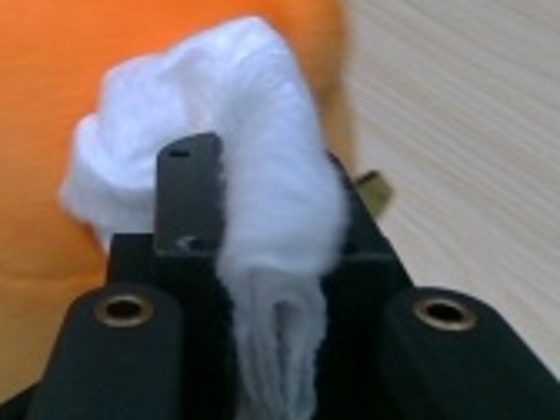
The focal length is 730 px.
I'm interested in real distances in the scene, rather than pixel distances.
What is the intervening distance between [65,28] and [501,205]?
0.197 meters

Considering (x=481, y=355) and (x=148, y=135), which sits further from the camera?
(x=148, y=135)

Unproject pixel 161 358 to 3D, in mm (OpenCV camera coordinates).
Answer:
(-10, 13, 63)

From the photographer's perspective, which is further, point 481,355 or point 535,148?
point 535,148

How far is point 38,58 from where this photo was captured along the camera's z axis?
117 mm

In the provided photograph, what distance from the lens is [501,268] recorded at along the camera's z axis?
0.259 meters

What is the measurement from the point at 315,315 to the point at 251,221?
12 mm

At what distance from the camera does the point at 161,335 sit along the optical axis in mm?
66

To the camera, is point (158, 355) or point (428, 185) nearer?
point (158, 355)

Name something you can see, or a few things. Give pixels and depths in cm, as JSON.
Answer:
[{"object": "white wipe", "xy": [225, 131], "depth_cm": 9.7}]

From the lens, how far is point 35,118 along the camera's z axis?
0.106 m

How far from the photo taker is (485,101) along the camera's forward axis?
0.310m

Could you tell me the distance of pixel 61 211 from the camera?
0.104 meters

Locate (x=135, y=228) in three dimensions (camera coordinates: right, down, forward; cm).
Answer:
(-2.0, 0.3, 9.8)

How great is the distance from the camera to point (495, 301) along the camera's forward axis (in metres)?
0.249

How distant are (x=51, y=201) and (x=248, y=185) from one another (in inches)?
1.37

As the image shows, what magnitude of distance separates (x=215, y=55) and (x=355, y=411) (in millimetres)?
52

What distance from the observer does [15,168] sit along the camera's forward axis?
102 mm
